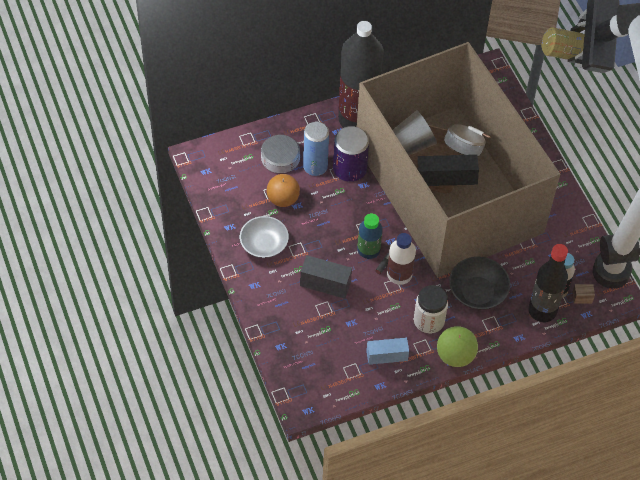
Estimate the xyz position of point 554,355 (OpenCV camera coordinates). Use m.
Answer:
(0.631, 0.311, 4.089)

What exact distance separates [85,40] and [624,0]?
1620 mm

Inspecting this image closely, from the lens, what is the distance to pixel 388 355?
9.986 ft

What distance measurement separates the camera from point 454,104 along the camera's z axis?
3.409 metres

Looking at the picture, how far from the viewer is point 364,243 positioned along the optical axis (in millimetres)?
3157

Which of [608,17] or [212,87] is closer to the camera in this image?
[608,17]

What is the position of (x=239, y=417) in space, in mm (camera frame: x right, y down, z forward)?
(-210, 463, 3970)

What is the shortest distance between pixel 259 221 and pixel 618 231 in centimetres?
74.9

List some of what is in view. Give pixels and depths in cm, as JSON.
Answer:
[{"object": "bowl", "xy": [264, 236], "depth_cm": 322.1}]

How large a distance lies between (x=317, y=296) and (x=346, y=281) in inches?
3.23

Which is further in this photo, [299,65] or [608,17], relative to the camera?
[299,65]

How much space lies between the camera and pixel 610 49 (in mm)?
3124

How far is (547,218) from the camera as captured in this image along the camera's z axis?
3196mm

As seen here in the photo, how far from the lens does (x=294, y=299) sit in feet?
10.317

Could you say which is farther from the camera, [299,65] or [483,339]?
[299,65]

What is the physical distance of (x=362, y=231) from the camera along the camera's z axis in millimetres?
3136

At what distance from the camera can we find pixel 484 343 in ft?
10.167

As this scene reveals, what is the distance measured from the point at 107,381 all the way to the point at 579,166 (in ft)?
4.917
